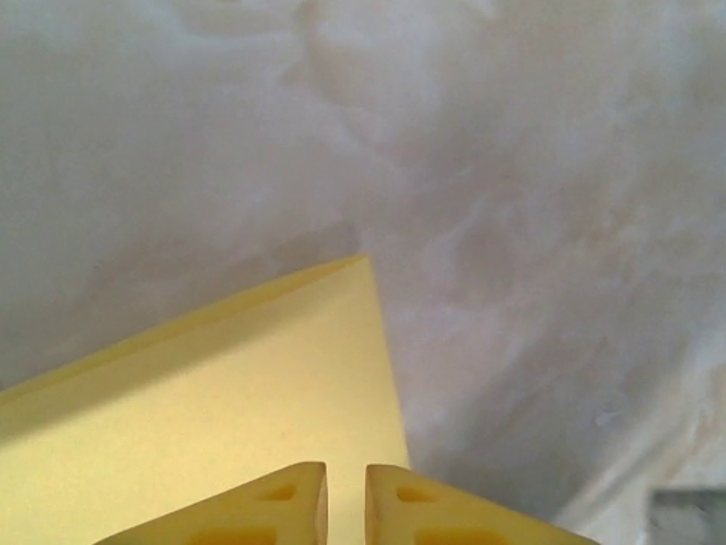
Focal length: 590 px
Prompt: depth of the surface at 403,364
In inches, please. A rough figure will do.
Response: Somewhere near 6in.

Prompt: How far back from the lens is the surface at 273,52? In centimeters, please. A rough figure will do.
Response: Maybe 12cm.

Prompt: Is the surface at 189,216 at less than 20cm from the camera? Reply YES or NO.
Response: YES

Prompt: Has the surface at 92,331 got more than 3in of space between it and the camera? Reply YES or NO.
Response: YES

